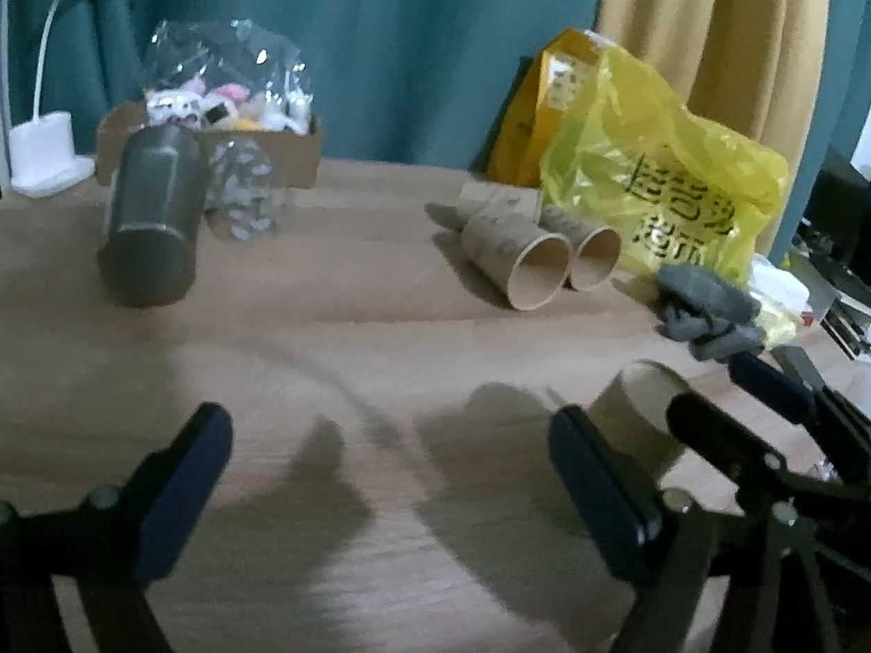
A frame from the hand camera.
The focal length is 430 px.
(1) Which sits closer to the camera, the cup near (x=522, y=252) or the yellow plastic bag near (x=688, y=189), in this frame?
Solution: The cup is the nearer one.
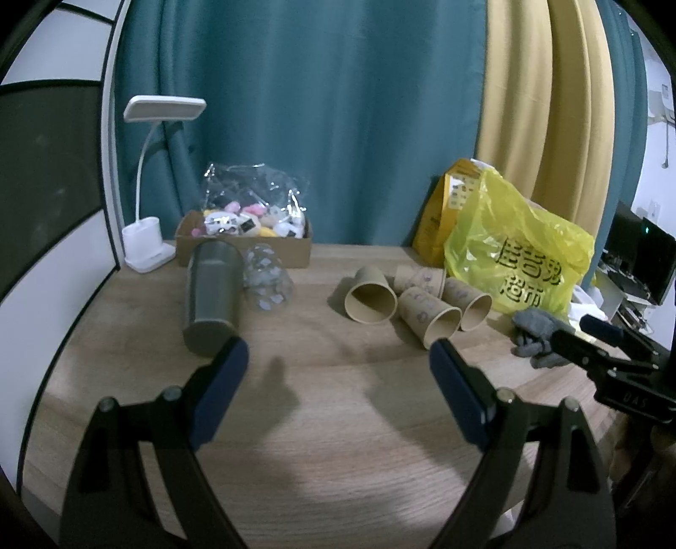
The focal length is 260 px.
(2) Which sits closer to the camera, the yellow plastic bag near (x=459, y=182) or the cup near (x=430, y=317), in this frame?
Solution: The cup is the nearer one.
